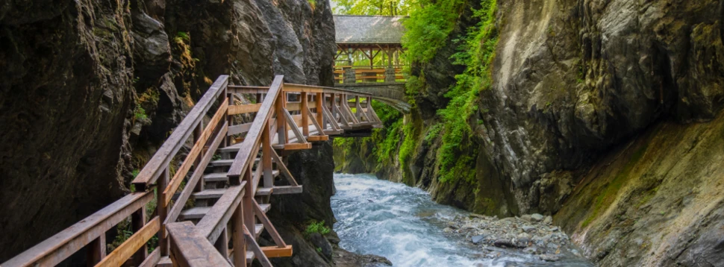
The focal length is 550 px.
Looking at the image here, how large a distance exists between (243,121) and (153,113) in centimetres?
380

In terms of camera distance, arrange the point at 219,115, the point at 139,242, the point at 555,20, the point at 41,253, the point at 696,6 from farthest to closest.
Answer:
the point at 555,20 → the point at 696,6 → the point at 219,115 → the point at 139,242 → the point at 41,253

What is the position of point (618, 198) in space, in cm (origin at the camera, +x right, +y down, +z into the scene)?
(452, 115, 974)

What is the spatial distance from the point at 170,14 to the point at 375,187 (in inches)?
625

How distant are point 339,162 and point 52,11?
121 feet

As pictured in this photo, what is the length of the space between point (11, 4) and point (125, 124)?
2516mm

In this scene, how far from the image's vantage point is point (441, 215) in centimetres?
1522

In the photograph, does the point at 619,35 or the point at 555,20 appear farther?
the point at 555,20

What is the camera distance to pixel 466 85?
18.7 meters

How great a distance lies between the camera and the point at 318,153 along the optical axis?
47.7ft

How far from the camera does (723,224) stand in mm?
6848

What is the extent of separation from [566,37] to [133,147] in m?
9.28

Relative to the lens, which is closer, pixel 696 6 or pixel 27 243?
pixel 27 243

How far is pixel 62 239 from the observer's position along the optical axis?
2.92 metres

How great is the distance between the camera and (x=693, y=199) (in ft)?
25.4

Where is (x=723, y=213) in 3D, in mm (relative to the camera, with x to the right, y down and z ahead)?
(4573, 1015, 6988)

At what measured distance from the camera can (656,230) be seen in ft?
26.8

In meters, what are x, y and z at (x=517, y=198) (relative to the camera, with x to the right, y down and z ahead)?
(3.75, 1.58, 13.33)

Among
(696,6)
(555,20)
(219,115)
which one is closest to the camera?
(219,115)

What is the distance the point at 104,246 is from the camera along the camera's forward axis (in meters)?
3.49

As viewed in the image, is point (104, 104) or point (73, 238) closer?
point (73, 238)

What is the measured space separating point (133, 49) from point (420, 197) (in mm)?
14377

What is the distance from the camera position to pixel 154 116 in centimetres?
665
